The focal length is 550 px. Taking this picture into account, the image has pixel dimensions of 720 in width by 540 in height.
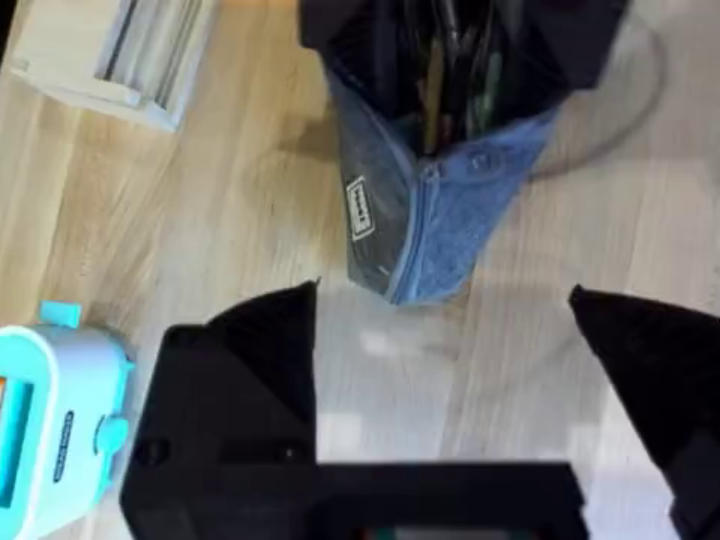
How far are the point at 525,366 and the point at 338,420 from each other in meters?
0.128

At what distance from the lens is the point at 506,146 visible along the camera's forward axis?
29.1 cm

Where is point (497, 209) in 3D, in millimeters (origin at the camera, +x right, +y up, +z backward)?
(80, 35, -327)

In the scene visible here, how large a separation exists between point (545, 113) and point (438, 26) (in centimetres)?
11.4

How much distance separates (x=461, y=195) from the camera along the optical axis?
0.983 feet

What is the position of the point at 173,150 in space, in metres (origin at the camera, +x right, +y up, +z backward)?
(-0.145, 0.092, -0.414)

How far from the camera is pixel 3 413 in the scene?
34.8cm

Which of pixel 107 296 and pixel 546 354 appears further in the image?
pixel 107 296

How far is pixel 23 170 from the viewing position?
43.0cm

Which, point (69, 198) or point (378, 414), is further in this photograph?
point (69, 198)

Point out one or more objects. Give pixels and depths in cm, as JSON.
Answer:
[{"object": "pale tray", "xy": [129, 53], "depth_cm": 38.5}, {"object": "bag", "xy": [420, 225], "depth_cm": 29.6}]

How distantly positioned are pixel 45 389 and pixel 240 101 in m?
0.245

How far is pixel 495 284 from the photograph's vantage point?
36.7 cm

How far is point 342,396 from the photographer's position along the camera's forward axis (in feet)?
1.220

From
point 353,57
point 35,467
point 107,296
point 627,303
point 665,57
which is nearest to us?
point 627,303

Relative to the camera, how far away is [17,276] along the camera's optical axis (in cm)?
41.9

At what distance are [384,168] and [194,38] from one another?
0.709 feet

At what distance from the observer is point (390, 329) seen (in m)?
0.373
